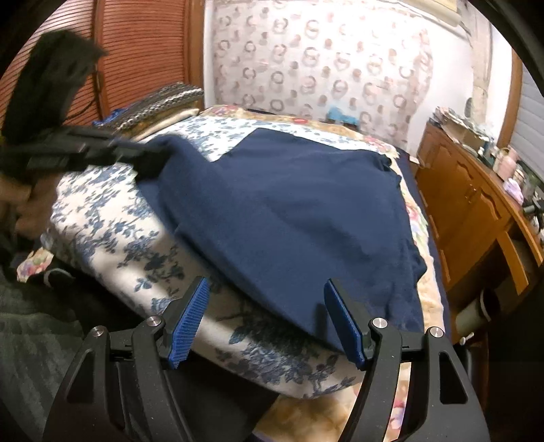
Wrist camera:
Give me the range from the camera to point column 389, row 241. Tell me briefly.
Maybe 17.1 cm.
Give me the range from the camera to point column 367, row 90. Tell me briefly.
Maybe 154.6 cm.
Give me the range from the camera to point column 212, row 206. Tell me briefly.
Maybe 13.6 cm.
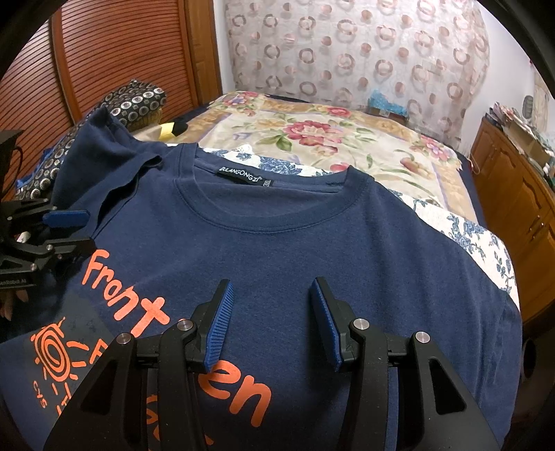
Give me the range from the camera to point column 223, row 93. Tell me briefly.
Maybe 190.3 cm.
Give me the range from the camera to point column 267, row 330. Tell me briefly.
Maybe 10.9 cm.
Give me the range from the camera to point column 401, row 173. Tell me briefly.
Maybe 65.8 cm.
